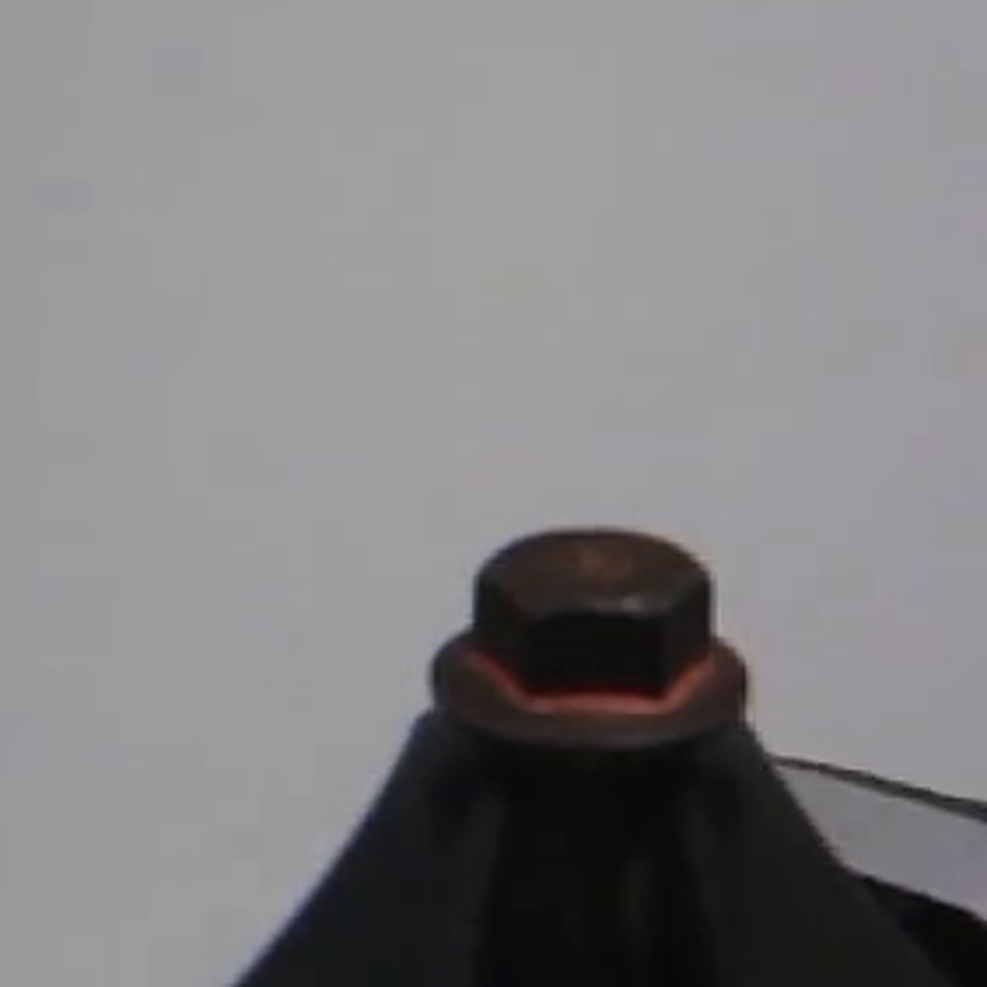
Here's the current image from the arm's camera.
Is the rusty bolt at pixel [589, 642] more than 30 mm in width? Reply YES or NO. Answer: NO
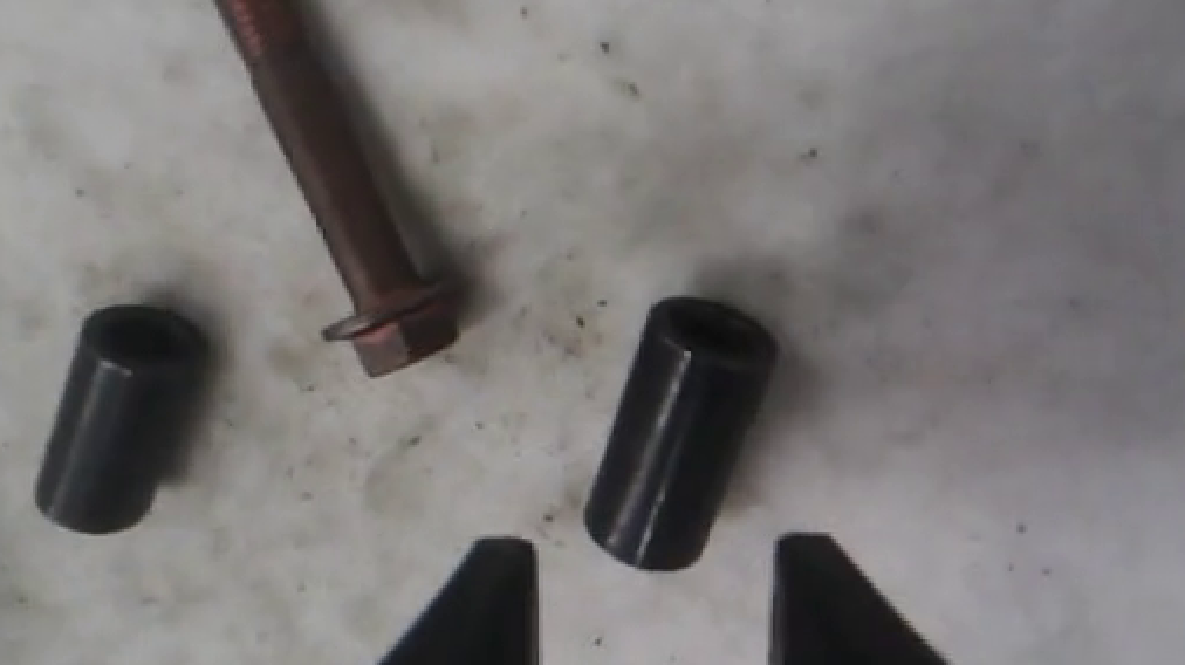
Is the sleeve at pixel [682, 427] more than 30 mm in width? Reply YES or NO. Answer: NO
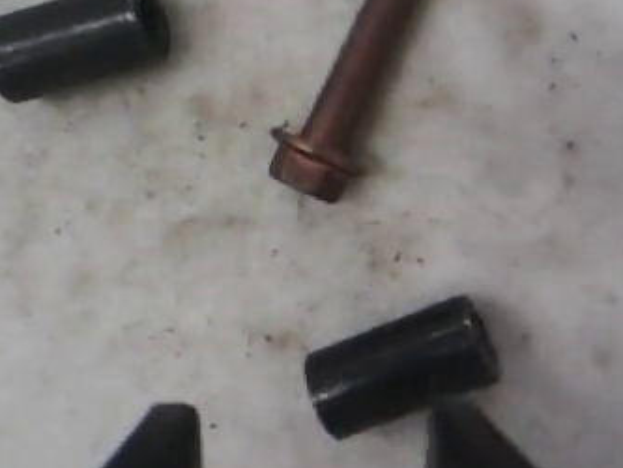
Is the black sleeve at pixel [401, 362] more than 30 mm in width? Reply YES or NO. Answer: NO
